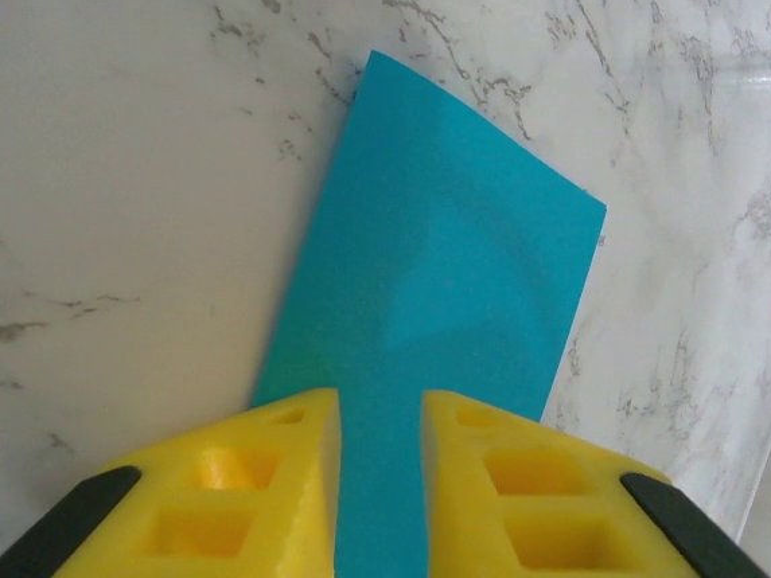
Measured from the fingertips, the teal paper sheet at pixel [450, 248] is 3 cm away.
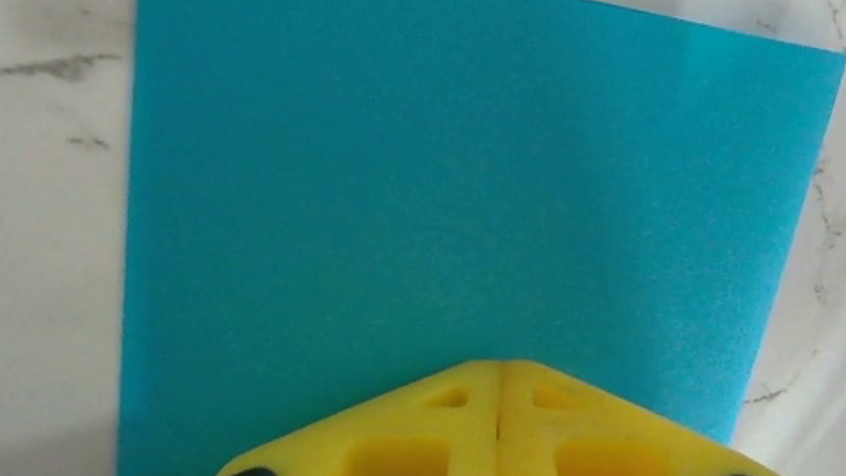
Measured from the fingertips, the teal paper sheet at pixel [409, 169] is 4 cm away.
